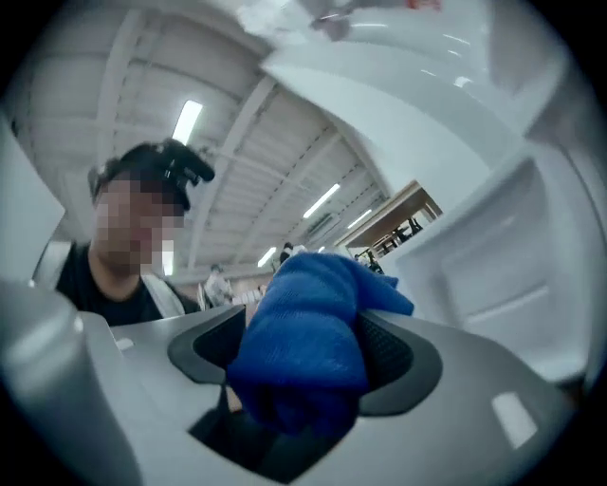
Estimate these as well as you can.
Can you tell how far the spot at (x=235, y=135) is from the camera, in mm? The camera is 1682 millimetres from the spot at (x=235, y=135).
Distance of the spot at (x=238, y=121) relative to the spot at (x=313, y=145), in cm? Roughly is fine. It comes to 163 centimetres.
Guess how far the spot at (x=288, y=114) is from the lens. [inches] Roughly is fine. Roughly 77 inches from the viewpoint.
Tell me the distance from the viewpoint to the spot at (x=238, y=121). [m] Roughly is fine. 1.54 metres or so.
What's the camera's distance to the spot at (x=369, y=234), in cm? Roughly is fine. Roughly 130 centimetres from the viewpoint.
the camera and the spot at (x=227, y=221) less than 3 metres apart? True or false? false
